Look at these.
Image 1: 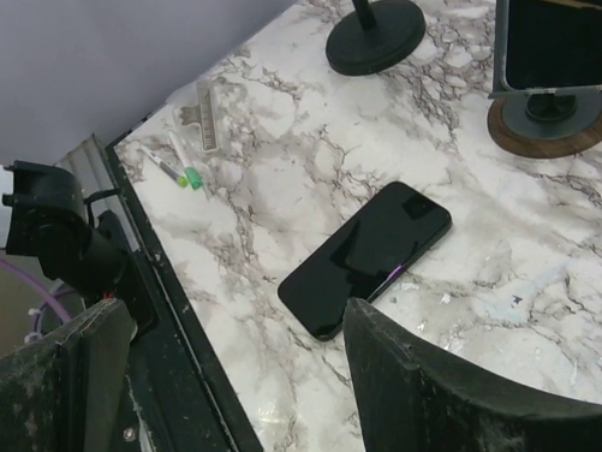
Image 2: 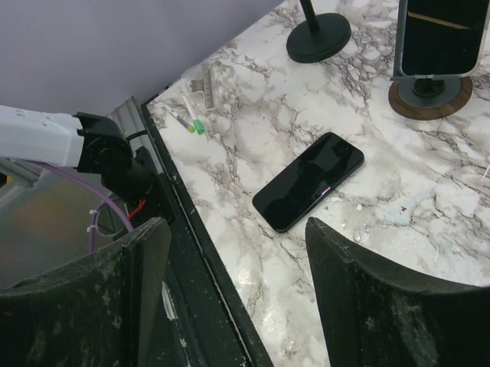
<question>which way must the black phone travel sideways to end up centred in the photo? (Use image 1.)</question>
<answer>left</answer>
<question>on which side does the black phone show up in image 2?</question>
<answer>right</answer>
